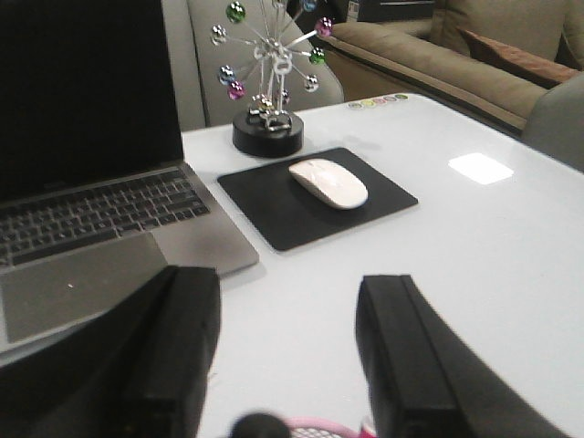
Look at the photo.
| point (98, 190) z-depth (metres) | 0.517 |
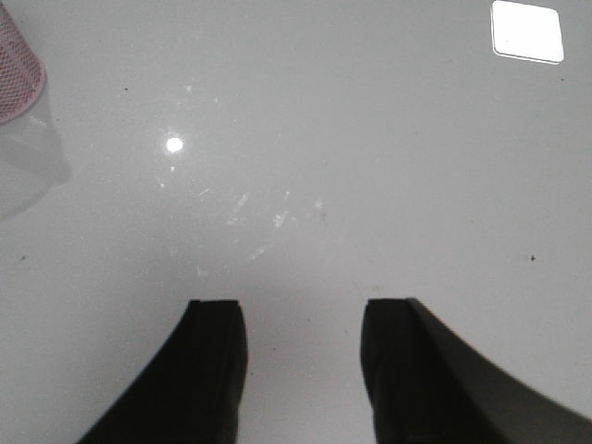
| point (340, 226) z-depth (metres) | 0.322 |
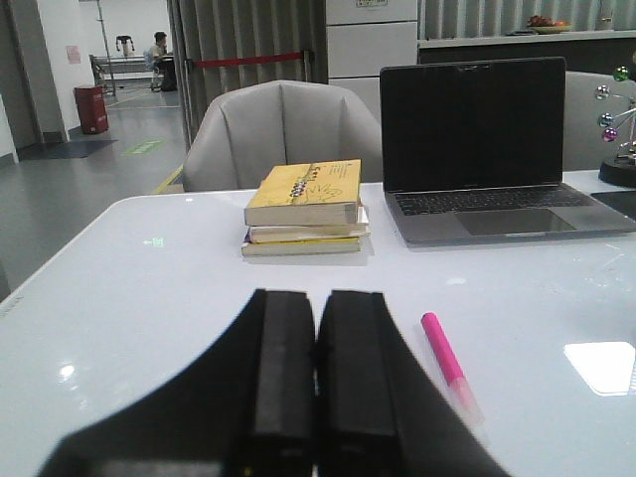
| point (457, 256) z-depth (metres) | 0.600 |
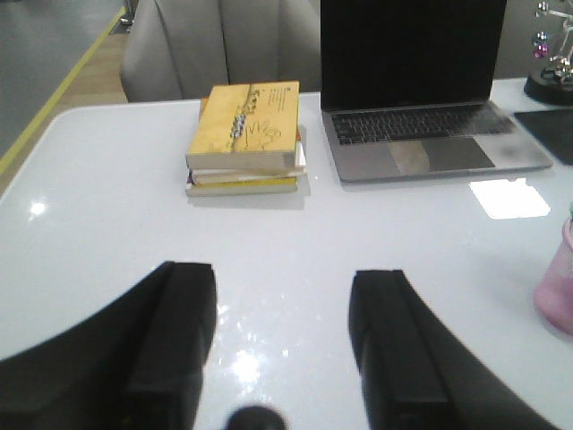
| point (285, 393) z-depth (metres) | 0.386 |
